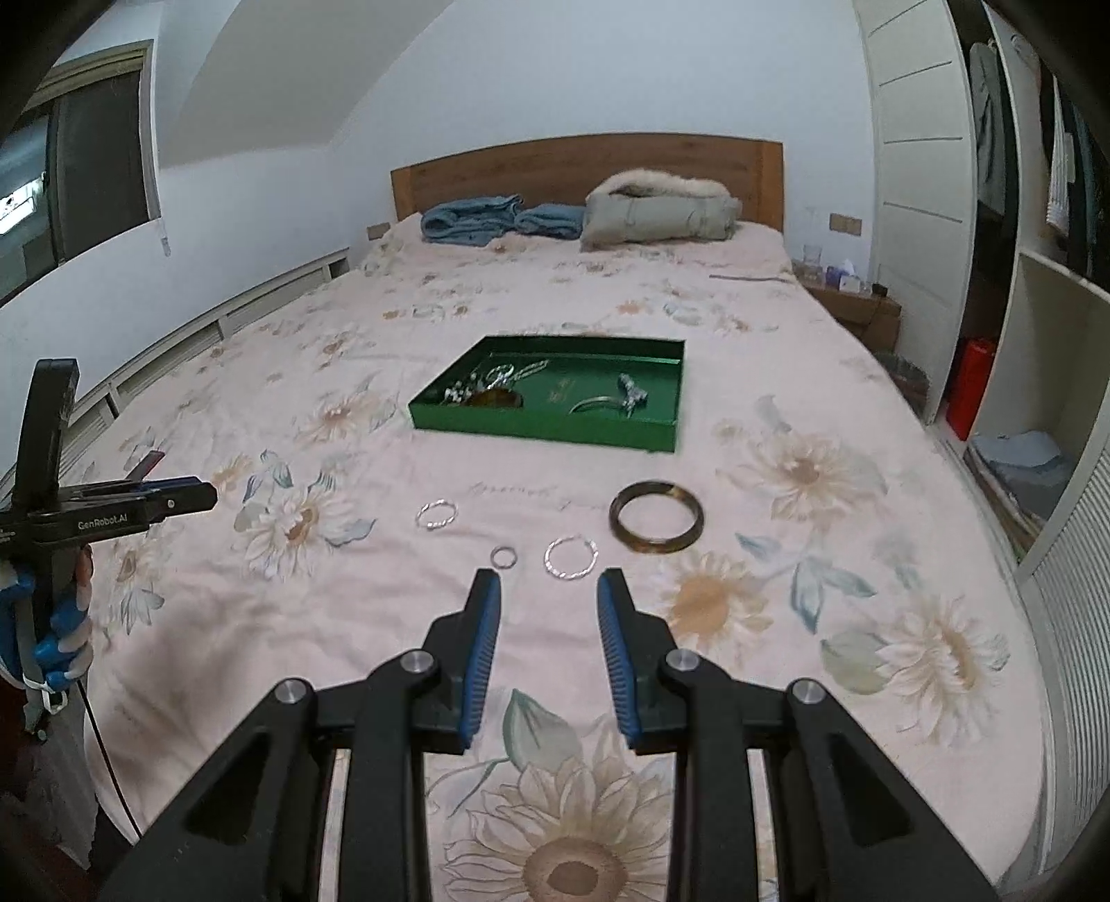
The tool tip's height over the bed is 134 millimeters.
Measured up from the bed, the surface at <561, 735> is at 0 millimeters.
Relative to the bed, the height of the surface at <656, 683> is 161 millimeters.
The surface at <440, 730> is 168 millimeters above the bed.
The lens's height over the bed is 242 millimeters.
